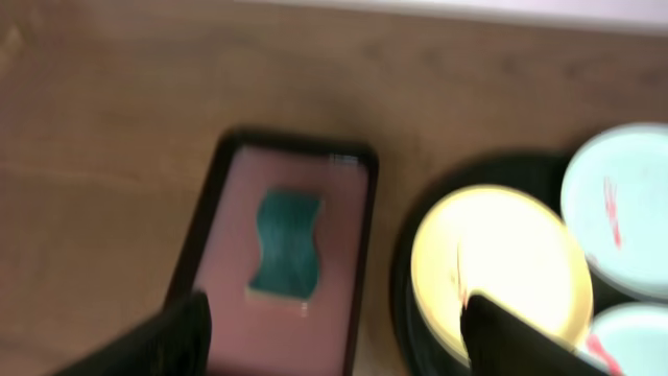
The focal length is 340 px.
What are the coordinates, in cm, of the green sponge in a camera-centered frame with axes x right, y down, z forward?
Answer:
(-4.8, 8.5, 34.2)
